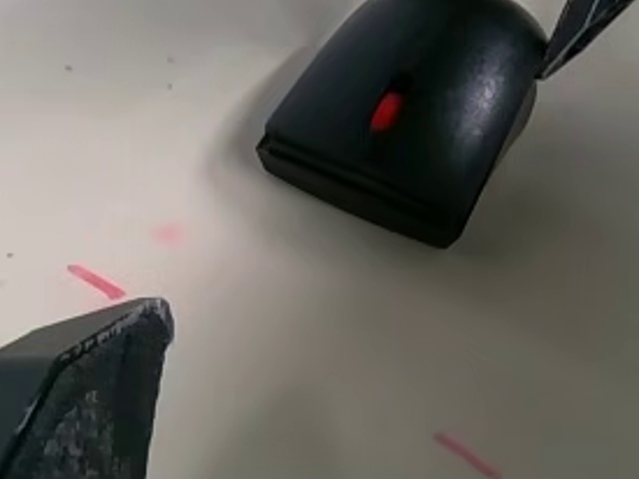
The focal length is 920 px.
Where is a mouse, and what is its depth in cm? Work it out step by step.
Position in the image: (403, 115)
Edges: (323, 47), (502, 150)
Apparent size = sqrt((502 - 323)^2 + (150 - 47)^2) = 207 px
Real size ≈ 5.8 cm
Depth = focal length * real size / apparent size = 920 * 5.8 / 207 = 25.8 cm
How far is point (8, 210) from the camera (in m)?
0.209
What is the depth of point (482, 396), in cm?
19.9
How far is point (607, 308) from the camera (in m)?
0.233
